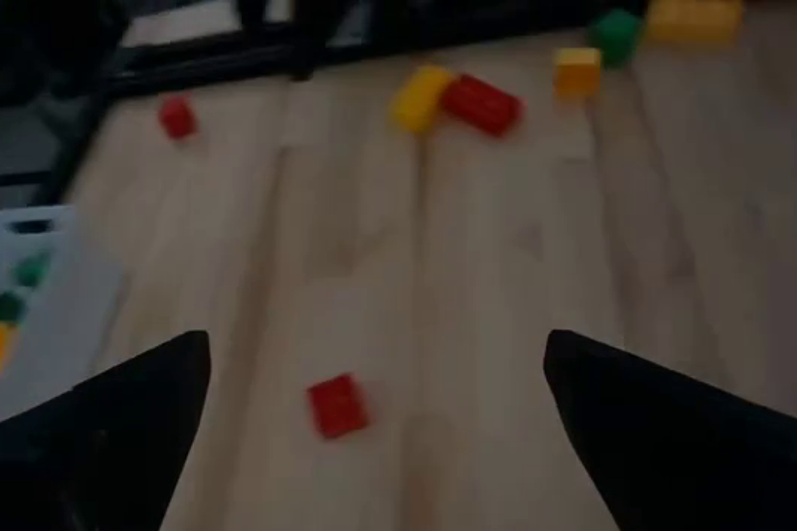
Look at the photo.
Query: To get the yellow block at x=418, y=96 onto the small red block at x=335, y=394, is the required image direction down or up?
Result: down
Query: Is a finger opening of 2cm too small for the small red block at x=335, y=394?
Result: yes
